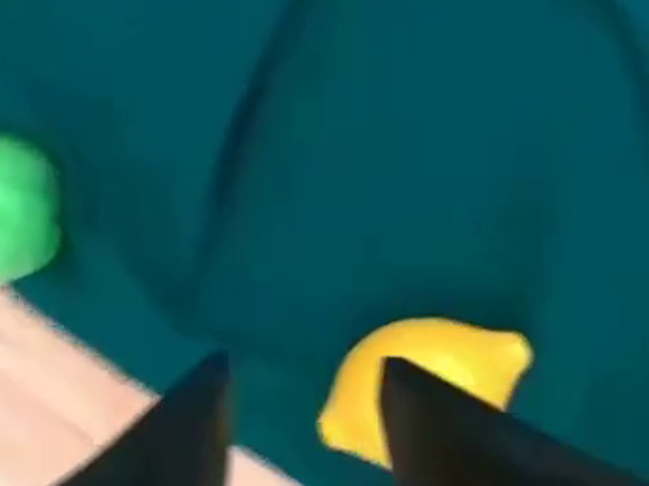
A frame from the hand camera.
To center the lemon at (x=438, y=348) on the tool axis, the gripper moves 4.7cm to the right and 2.5cm down.
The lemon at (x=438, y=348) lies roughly 8.2cm from the fingertips.
